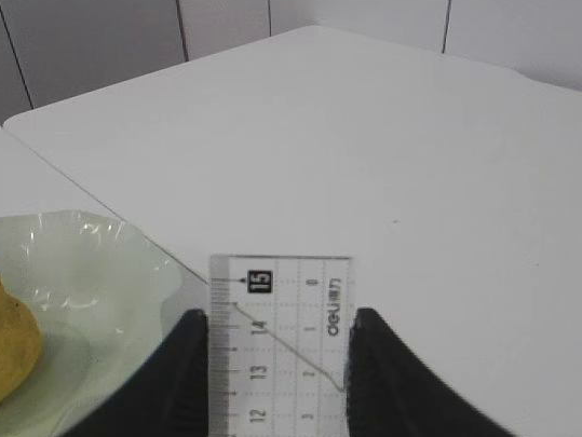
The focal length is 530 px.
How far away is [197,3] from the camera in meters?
1.30

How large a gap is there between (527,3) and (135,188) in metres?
0.59

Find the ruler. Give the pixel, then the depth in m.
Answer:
(280, 376), 0.117 m

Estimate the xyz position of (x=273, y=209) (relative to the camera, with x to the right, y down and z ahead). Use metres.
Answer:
(-0.016, -0.008, 0.502)

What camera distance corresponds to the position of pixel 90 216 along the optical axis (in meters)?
0.40

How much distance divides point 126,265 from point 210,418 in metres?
0.28

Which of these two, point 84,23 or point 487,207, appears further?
point 84,23

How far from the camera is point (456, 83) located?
2.492 ft

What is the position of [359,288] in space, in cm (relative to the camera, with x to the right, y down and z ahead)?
(5.2, 5.4, 40.7)

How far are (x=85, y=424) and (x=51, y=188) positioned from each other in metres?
0.53

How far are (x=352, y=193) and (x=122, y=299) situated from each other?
24.7 cm

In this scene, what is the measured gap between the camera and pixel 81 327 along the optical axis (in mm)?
374

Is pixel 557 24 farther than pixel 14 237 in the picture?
Yes

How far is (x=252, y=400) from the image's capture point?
118 mm

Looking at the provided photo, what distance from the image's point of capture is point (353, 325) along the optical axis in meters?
0.11

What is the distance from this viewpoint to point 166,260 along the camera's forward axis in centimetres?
35.3

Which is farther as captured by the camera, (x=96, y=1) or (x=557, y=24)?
(x=96, y=1)

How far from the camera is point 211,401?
110mm
